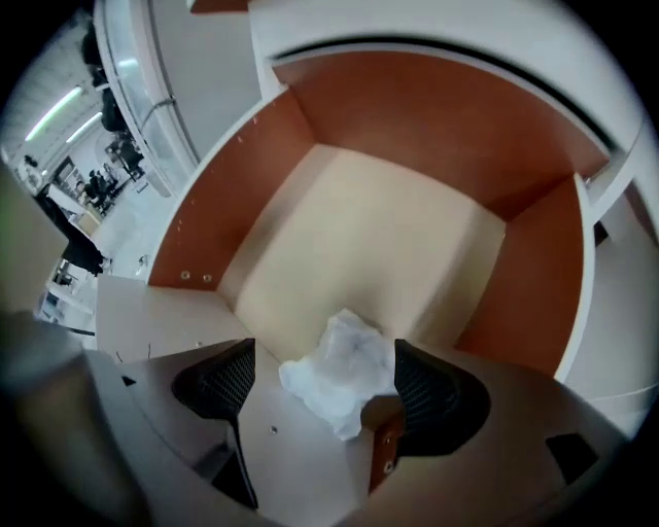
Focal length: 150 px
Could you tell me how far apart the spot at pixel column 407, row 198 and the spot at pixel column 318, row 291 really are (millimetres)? Just about 138 mm.
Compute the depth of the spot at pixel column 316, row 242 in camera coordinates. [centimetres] Approximately 16.4 cm.
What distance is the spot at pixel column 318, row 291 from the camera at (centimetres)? 15.6 cm.
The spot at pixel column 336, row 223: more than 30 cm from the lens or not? No.
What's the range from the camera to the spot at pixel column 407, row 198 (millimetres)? 150 mm or so.
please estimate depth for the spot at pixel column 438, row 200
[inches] Estimated at 5.6 in.
